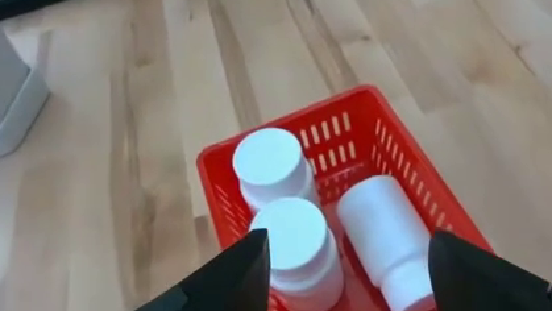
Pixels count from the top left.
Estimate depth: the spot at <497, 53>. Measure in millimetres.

319

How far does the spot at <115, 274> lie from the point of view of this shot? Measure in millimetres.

283

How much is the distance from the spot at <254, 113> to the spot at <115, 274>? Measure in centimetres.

15.1

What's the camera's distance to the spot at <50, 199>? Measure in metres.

0.331

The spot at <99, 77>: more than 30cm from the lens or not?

yes

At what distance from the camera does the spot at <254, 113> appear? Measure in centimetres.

33.6

